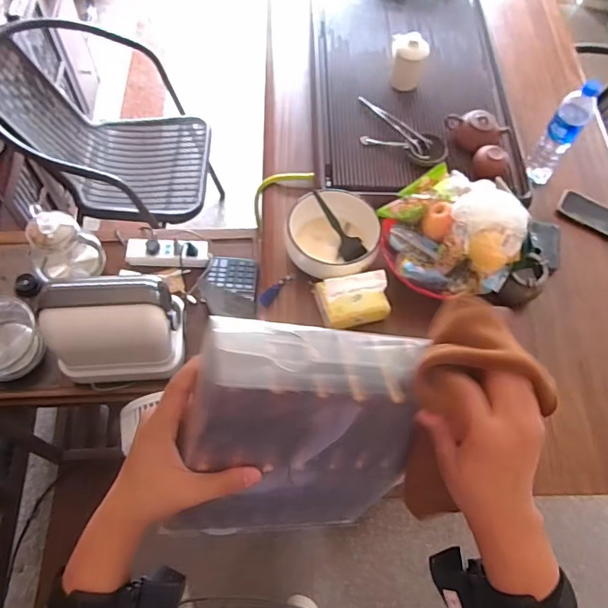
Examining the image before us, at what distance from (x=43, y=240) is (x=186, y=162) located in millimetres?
714

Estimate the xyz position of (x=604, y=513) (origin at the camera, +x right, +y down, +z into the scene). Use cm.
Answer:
(96.0, 67.5, 146.6)

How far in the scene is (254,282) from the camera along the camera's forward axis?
109.8 cm

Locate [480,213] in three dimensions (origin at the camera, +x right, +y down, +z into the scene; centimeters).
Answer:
(30.8, -15.3, 86.8)

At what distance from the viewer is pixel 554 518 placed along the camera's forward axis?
4.728ft

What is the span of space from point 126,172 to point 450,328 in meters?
1.522

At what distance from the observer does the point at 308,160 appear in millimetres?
1152

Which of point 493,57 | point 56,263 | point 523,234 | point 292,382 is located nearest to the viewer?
point 292,382

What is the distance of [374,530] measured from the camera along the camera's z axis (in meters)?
1.413

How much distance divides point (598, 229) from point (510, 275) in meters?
0.344

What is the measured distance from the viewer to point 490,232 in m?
0.889

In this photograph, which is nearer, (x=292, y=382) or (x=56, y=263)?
(x=292, y=382)

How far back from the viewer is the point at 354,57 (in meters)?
1.293

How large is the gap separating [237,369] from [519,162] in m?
1.071

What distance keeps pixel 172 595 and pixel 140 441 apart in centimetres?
13.4

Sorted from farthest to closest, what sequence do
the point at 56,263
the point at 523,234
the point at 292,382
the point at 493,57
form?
1. the point at 493,57
2. the point at 56,263
3. the point at 523,234
4. the point at 292,382

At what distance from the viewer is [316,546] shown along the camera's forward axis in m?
1.354

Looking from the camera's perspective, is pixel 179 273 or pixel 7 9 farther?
pixel 7 9

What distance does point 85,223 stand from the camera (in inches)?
56.75

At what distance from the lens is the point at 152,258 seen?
1.109 m

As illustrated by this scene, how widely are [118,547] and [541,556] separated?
1.074 ft

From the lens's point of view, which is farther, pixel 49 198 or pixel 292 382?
pixel 49 198

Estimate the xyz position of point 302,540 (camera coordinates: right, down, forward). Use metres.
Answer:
(-0.005, 0.714, 1.356)
